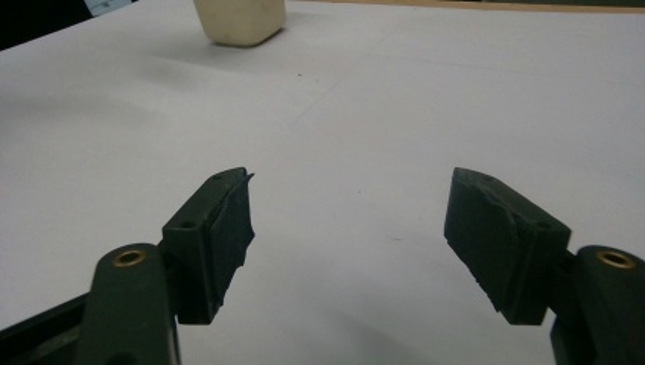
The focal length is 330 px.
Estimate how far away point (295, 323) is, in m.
0.137
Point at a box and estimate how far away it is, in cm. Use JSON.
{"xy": [239, 22], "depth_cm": 34.3}
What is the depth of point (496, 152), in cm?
19.7
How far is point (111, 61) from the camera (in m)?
0.385
